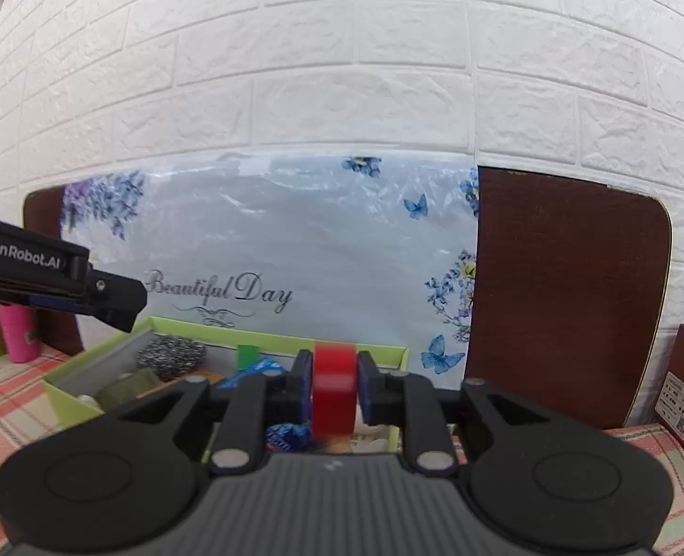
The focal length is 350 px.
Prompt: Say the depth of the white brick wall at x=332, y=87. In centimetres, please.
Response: Roughly 27.6 centimetres.

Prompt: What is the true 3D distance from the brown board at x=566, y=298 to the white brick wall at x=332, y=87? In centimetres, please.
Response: Straight line: 27.6 centimetres.

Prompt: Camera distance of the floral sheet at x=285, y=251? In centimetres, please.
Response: Somewhere near 29.5 centimetres.

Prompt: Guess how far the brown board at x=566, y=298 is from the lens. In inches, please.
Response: Estimated at 10.1 inches.

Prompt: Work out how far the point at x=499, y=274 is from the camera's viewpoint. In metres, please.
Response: Roughly 0.265 metres from the viewpoint.

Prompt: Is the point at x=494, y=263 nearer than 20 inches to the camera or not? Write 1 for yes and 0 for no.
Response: 1

